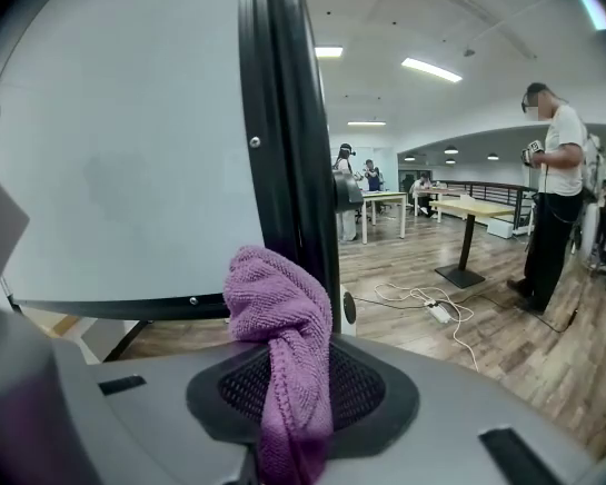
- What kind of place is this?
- An indoor office or lab-like workspace
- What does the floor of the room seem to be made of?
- It seems to be made of wood or wood-look planks.
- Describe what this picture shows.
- A purple towel hangs in front of a large pale panel with a black frame, while people stand and sit near tables in the room beyond.
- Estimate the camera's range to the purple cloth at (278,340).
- Around 3.3 inches
